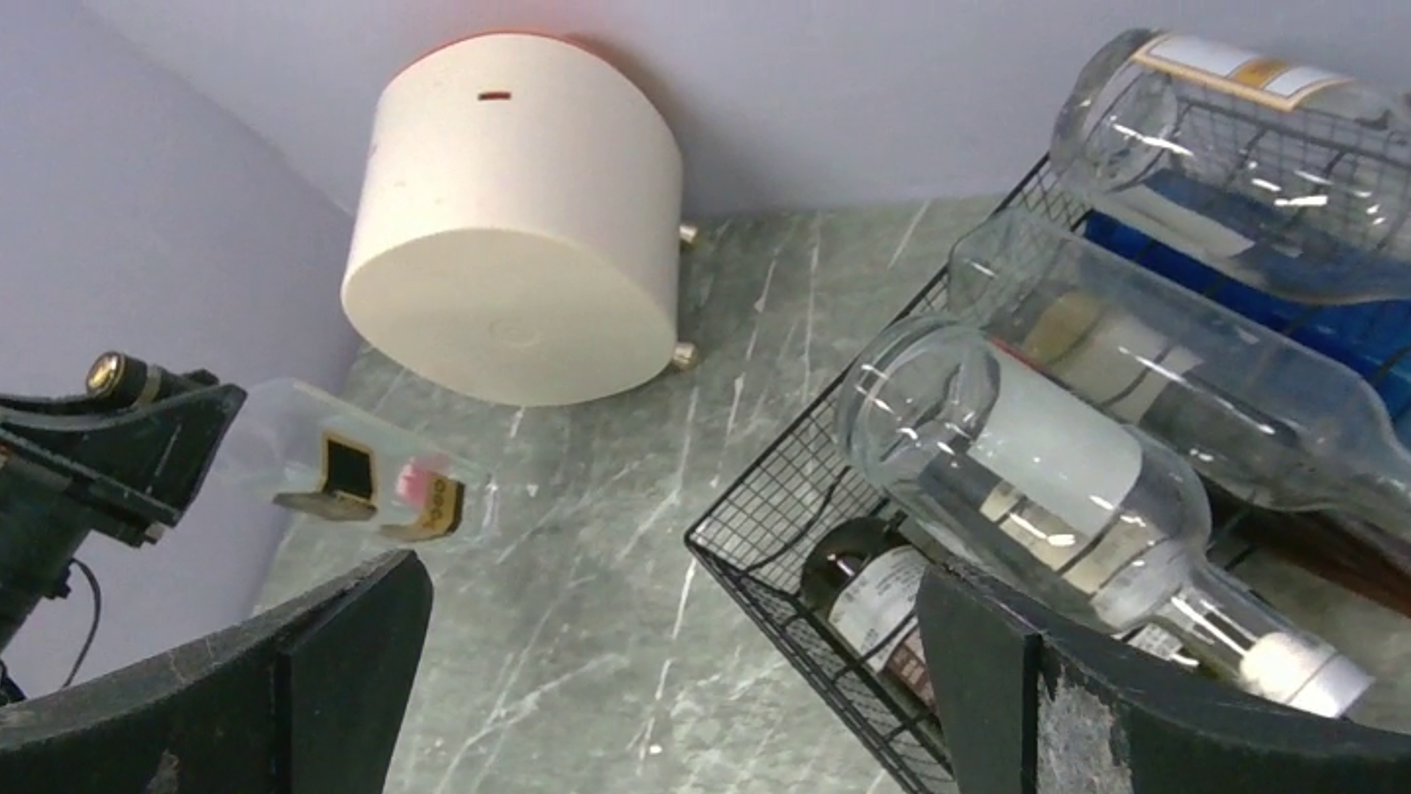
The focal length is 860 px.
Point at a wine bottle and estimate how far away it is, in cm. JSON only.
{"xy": [1034, 482], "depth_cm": 36.5}
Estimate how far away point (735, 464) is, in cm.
65.4
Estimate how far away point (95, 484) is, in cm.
42.6
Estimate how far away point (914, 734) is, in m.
0.492
